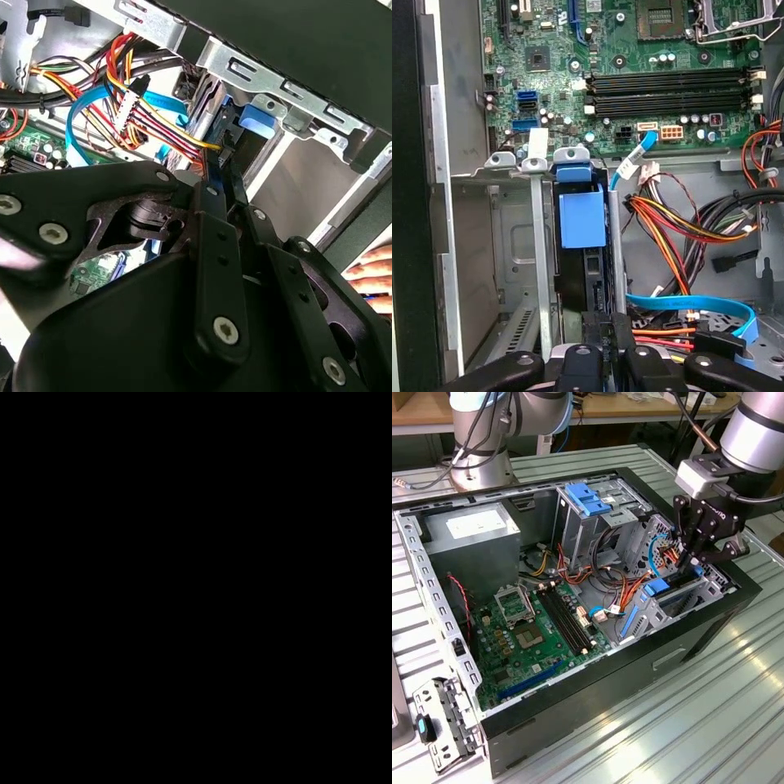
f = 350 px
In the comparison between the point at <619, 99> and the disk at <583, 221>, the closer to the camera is the disk at <583, 221>.
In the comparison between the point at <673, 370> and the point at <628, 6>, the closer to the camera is the point at <673, 370>.
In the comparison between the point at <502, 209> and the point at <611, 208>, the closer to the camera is the point at <611, 208>.
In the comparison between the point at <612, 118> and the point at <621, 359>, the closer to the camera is the point at <621, 359>.
